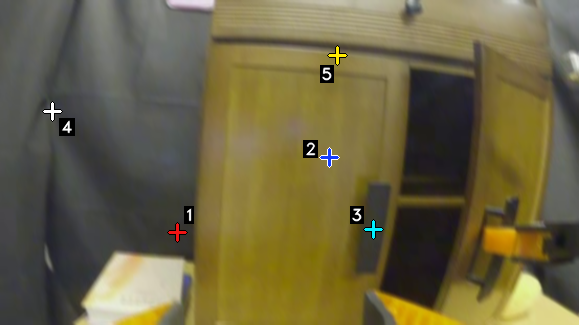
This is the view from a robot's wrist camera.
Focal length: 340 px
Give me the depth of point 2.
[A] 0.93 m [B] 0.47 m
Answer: B
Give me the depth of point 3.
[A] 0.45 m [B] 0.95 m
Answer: A
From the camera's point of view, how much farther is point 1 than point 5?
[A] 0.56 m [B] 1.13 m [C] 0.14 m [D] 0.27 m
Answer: A
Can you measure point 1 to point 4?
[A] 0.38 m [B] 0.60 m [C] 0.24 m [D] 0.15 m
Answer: B
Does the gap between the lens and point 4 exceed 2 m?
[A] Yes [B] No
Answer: B
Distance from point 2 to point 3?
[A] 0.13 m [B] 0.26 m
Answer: A
